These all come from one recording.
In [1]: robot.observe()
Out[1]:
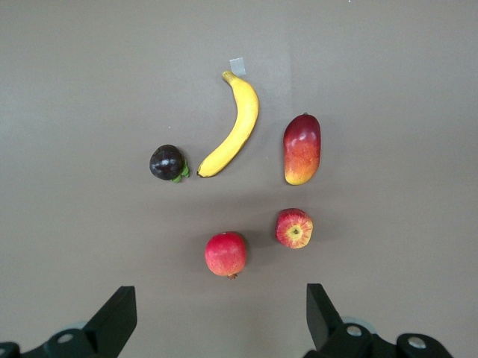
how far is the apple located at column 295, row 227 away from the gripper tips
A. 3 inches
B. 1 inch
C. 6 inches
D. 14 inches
D.
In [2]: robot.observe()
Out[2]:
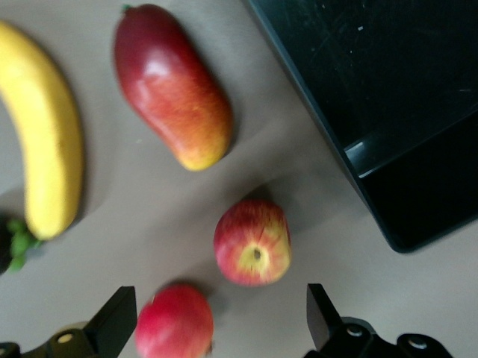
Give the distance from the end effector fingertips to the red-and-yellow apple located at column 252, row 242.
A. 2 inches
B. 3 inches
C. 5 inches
B.
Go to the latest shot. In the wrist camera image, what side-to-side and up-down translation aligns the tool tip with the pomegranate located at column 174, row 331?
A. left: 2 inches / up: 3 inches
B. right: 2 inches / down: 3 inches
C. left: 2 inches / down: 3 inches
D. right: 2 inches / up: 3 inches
C.
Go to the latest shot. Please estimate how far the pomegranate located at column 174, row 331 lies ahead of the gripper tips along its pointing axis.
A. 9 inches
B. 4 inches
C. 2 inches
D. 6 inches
B.
